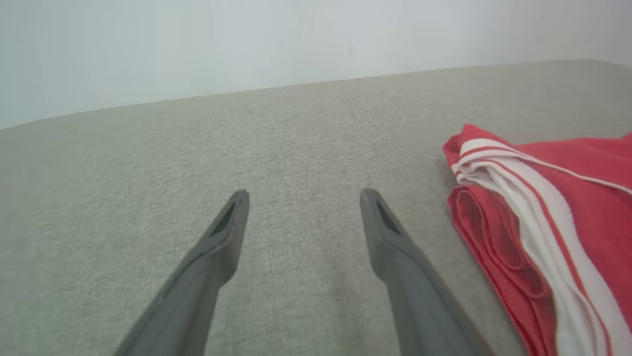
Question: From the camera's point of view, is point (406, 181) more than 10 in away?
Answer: No.

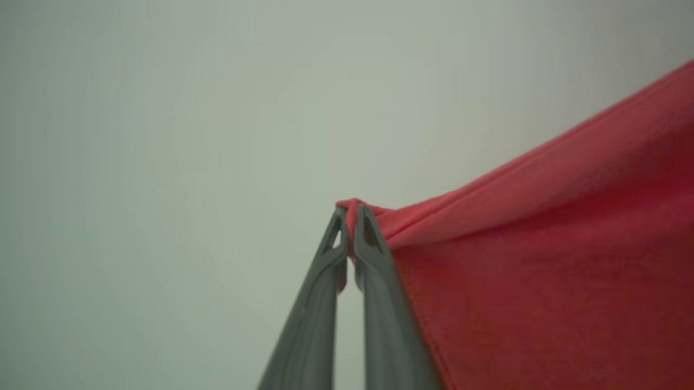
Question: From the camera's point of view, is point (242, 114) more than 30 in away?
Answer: No.

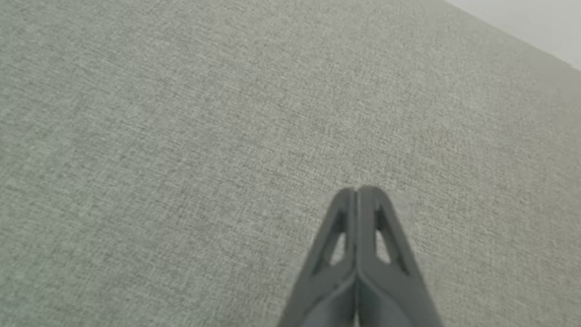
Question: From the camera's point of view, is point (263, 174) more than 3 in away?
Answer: Yes.

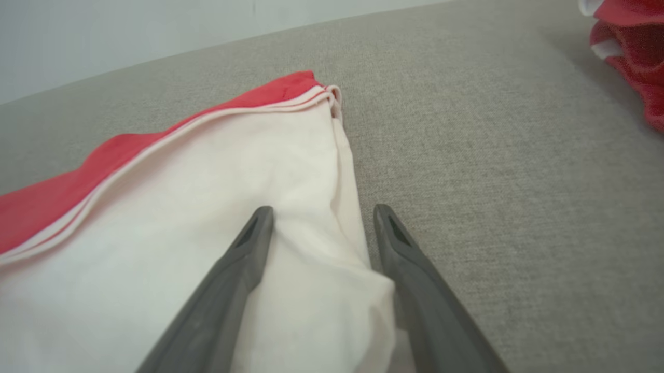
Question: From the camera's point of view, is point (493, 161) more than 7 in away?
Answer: No.

